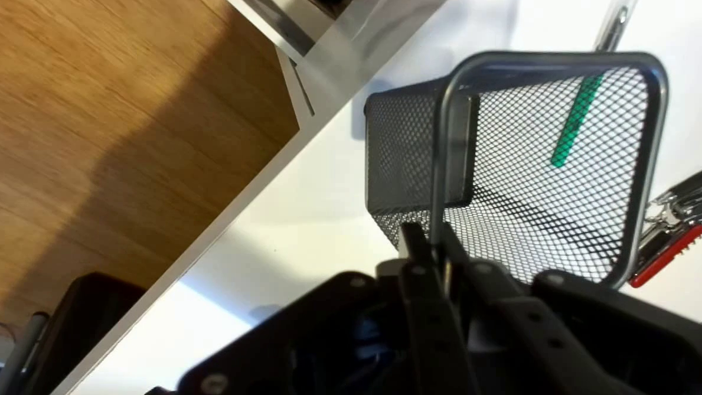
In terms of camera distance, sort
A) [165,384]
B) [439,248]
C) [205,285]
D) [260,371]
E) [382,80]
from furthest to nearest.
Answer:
1. [165,384]
2. [205,285]
3. [382,80]
4. [439,248]
5. [260,371]

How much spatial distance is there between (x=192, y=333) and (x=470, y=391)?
1.187ft

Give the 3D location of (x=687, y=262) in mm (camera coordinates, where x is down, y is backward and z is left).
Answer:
(69, -462, -357)

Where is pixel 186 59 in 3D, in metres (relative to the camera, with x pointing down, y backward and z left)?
(-0.303, -0.955, 0.361)

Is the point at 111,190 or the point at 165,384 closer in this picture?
the point at 165,384

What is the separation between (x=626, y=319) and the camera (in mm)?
103

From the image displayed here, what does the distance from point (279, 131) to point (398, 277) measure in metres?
1.000

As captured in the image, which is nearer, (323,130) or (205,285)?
(323,130)

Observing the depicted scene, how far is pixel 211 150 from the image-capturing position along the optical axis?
42.24 inches

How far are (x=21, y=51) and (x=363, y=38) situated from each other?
85.2cm

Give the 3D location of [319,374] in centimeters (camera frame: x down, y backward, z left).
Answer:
(4.3, -10.5, 0.8)

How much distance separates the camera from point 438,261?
5.72 inches

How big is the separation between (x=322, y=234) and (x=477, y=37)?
0.618ft

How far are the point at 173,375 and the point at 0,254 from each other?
997 mm

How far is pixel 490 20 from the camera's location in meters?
0.297

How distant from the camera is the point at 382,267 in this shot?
14.1 cm

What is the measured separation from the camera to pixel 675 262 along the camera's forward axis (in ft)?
1.502

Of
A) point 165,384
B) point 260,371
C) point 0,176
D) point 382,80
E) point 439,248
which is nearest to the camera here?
point 260,371

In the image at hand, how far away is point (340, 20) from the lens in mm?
505

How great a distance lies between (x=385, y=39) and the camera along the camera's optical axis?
0.333 m

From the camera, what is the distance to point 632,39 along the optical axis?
32.5cm

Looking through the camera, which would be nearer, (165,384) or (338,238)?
(338,238)

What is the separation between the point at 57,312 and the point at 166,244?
1.037 ft
